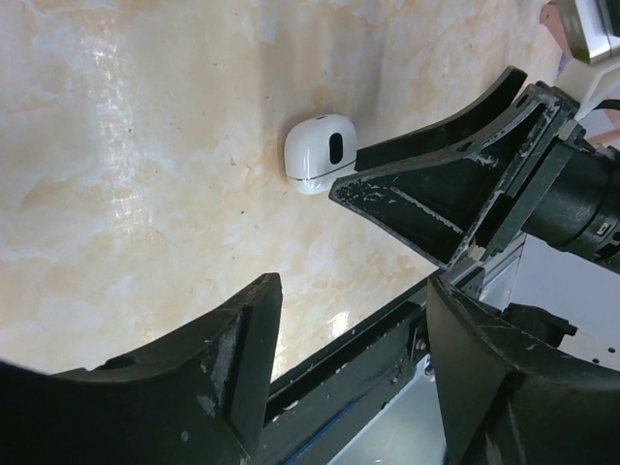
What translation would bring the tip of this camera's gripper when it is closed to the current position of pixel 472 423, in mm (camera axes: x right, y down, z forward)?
(20, 22, -61)

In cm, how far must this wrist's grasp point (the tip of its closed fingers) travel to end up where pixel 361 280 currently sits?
22.9

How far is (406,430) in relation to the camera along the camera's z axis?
1.951 feet

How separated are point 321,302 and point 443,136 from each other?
0.526ft

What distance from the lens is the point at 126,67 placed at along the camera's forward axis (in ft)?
0.587

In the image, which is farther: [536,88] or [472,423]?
[536,88]

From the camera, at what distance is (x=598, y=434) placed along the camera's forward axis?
0.153ft

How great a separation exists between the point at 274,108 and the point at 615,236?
0.200 m

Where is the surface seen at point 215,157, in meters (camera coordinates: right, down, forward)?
(-0.049, -0.039, 0.224)

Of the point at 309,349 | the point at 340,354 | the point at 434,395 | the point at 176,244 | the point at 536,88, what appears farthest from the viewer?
the point at 434,395

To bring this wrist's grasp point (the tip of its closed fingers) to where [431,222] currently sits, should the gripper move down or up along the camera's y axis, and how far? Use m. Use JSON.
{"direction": "up", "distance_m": 0.025}

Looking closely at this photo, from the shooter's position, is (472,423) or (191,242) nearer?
(472,423)

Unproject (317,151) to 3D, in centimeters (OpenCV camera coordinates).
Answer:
(0.5, -4.8, 24.9)

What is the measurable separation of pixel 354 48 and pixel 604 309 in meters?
0.697

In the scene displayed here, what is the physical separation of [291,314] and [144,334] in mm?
113

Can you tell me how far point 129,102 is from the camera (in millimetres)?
184

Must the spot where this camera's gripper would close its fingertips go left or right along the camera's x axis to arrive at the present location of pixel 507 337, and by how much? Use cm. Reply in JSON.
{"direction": "right", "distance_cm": 2.8}

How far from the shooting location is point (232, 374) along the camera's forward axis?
9.2cm

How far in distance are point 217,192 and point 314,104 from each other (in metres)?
0.083

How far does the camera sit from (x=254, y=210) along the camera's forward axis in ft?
0.838

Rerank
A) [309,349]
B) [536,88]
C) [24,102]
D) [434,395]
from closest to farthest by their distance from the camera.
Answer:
1. [24,102]
2. [536,88]
3. [309,349]
4. [434,395]

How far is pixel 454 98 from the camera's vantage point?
15.32 inches

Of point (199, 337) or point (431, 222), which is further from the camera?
point (431, 222)

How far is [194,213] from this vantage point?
0.740 feet

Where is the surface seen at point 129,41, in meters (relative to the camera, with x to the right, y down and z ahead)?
(-0.073, -0.078, 0.176)

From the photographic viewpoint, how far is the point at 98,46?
169mm

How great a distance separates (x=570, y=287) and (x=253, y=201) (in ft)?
2.323
